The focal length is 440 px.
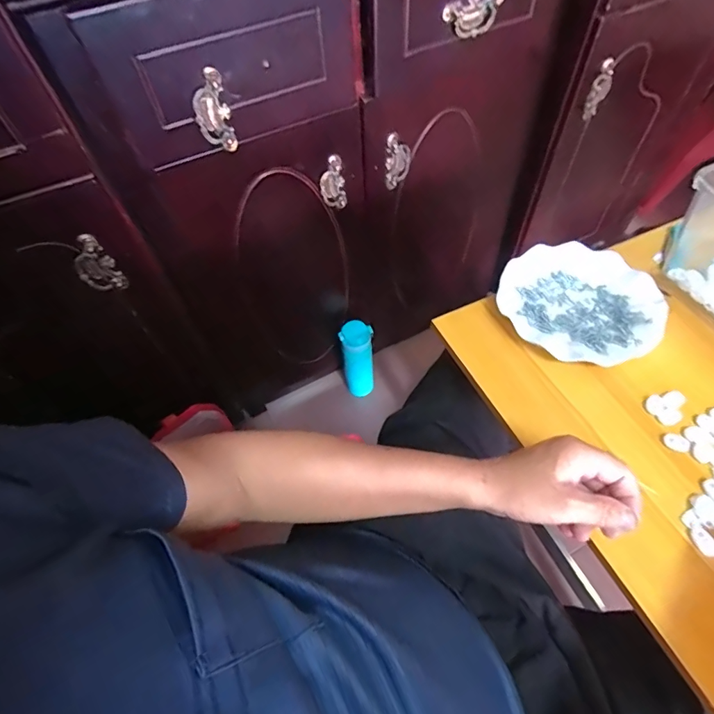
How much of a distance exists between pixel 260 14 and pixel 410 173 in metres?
0.330

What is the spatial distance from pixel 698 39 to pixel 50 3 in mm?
972

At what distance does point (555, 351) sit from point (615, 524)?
21.2cm

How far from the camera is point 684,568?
384 millimetres

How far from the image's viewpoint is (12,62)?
15.07 inches

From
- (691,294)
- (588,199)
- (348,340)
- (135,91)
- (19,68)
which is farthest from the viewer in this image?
(588,199)

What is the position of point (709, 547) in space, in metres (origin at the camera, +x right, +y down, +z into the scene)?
(0.315, 0.170, 0.393)

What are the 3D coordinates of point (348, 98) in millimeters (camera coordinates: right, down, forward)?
(-11, -340, 578)

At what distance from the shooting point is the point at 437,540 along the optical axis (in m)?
0.452

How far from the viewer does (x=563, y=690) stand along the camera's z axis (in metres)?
0.377

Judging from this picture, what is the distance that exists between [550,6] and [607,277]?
0.383 m

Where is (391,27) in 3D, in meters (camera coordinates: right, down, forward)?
(0.042, -0.400, 0.535)

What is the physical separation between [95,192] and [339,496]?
416 mm

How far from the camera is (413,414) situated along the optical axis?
1.827ft

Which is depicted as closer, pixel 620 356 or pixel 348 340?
pixel 620 356

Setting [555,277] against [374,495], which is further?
[555,277]

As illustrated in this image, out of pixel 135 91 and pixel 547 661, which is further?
pixel 135 91

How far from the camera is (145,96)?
1.513 ft

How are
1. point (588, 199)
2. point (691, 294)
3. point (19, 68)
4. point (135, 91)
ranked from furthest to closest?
point (588, 199) > point (691, 294) > point (135, 91) > point (19, 68)

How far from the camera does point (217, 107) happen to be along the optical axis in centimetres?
49.6

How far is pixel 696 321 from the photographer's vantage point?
52.5 centimetres

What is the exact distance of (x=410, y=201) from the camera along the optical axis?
0.767 meters

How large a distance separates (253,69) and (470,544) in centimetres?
56.5
